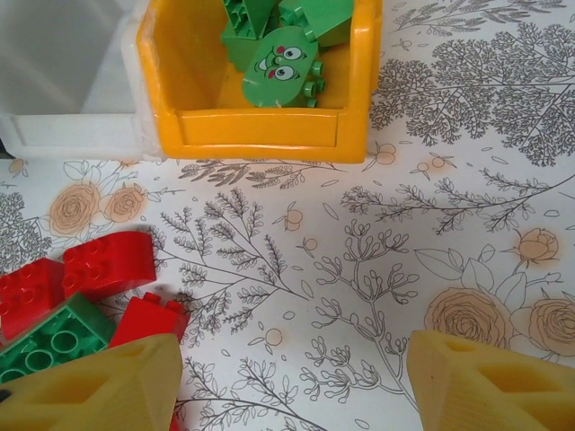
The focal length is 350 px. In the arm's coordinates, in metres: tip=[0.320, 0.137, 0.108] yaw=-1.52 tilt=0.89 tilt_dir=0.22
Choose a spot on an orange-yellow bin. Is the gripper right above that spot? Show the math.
Orange-yellow bin: at (207, 120)
Spot straight below the gripper: (332, 362)
Offset right in the image ≈ -0.055 m
Offset up in the image ≈ 0.124 m
Image right, in the arm's axes = (cos(yaw), sin(yaw)) = (cos(-1.52), sin(-1.52)) = (0.051, -0.999)
Image up, in the arm's axes = (-sin(yaw), cos(yaw)) = (0.999, 0.051)
Move = offset right × image right + offset up × image up = -0.055 × (0.051, -0.999) + 0.124 × (0.999, 0.051) = (0.121, 0.061) m
Target = tip + move = (0.320, 0.137) + (0.121, 0.061) = (0.441, 0.198) m
Distance to move = √(0.121² + 0.061²) = 0.136 m
Lined up (within 0.02 m)? 0.136 ≥ 0.02, so no
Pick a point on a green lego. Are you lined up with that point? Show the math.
Green lego: at (284, 72)
Spot straight below the gripper: (332, 362)
Offset right in the image ≈ -0.013 m
Offset up in the image ≈ 0.160 m
Image right, in the arm's axes = (cos(yaw), sin(yaw)) = (cos(-1.52), sin(-1.52)) = (0.051, -0.999)
Image up, in the arm's axes = (-sin(yaw), cos(yaw)) = (0.999, 0.051)
Move = offset right × image right + offset up × image up = -0.013 × (0.051, -0.999) + 0.160 × (0.999, 0.051) = (0.159, 0.021) m
Target = tip + move = (0.320, 0.137) + (0.159, 0.021) = (0.479, 0.158) m
Distance to move = √(0.159² + 0.021²) = 0.160 m
Lined up (within 0.02 m)? 0.160 ≥ 0.02, so no
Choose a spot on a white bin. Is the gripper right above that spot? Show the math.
White bin: at (70, 107)
Spot straight below the gripper: (332, 362)
Offset right in the image ≈ -0.190 m
Offset up in the image ≈ 0.189 m
Image right, in the arm's axes = (cos(yaw), sin(yaw)) = (cos(-1.52), sin(-1.52)) = (0.051, -0.999)
Image up, in the arm's axes = (-sin(yaw), cos(yaw)) = (0.999, 0.051)
Move = offset right × image right + offset up × image up = -0.190 × (0.051, -0.999) + 0.189 × (0.999, 0.051) = (0.179, 0.199) m
Target = tip + move = (0.320, 0.137) + (0.179, 0.199) = (0.499, 0.336) m
Distance to move = √(0.179² + 0.199²) = 0.268 m
Lined up (within 0.02 m)? 0.268 ≥ 0.02, so no
